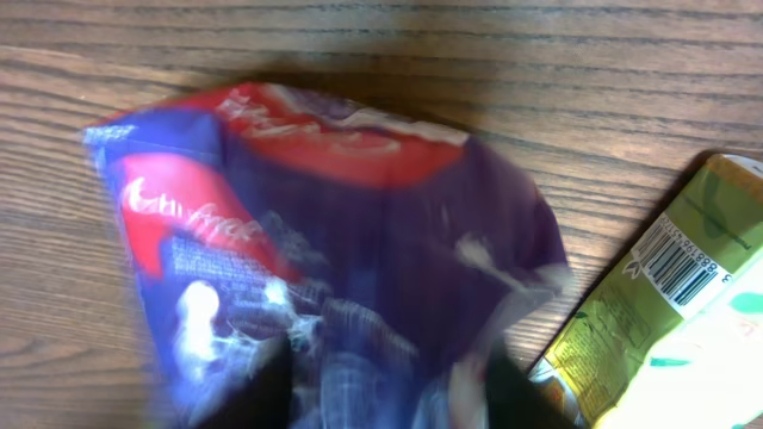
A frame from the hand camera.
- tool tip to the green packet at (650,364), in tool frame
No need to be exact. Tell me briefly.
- 9 cm to the right, 3 cm down and 3 cm forward, relative to the hand.
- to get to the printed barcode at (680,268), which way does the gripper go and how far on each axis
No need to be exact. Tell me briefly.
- Shift 10 cm to the right, 0 cm up and 3 cm forward.
